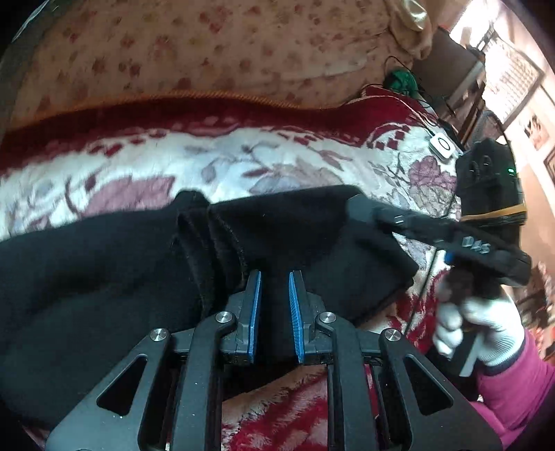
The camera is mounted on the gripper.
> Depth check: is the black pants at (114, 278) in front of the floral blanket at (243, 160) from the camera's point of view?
yes
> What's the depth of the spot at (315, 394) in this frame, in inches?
4.9 inches
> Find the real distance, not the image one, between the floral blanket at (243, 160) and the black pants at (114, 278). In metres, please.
0.182 metres
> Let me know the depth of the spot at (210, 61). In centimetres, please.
27.0 centimetres
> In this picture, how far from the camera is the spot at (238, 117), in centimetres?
31.3 centimetres
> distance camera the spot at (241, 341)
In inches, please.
2.7 inches
